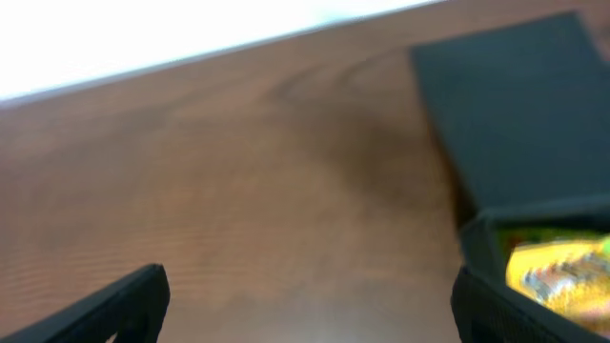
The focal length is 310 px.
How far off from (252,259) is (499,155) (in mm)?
271

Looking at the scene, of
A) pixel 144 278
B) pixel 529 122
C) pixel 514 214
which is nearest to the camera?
pixel 144 278

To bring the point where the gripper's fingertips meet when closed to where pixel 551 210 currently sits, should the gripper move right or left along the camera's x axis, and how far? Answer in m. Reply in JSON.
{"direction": "right", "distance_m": 0.183}

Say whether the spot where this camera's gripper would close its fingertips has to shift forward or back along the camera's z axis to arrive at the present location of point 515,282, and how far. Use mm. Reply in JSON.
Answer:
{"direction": "forward", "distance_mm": 125}

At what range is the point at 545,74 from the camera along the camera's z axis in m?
0.347

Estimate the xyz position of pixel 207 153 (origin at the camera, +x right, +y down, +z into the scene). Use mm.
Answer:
(-132, -23, 409)

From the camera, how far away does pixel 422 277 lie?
30.7 cm

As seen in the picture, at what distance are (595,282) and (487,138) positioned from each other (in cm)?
13.9

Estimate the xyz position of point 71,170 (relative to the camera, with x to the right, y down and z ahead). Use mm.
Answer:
(-345, -2, 448)

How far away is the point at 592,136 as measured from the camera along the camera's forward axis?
26.9 cm

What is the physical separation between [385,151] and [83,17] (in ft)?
1.523

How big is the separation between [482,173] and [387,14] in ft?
0.901

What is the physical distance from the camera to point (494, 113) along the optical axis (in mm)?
320

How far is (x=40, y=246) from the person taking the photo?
413mm

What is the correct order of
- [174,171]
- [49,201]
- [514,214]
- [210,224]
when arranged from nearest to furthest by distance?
[514,214] < [210,224] < [174,171] < [49,201]

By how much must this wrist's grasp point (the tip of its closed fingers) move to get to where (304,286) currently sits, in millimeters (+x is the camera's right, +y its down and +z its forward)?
(-2, 88, 232)

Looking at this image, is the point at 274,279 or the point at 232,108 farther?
the point at 232,108

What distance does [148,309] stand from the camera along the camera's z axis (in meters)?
0.085

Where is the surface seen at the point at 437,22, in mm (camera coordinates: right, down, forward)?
(171, -197, 406)

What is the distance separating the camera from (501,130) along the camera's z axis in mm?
300

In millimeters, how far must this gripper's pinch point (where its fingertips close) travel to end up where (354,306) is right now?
243

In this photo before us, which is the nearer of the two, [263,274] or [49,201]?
[263,274]

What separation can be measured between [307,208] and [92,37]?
418mm

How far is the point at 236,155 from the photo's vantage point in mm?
398

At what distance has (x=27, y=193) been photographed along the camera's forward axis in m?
0.449

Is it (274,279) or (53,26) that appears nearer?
(274,279)

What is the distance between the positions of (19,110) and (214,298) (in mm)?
485
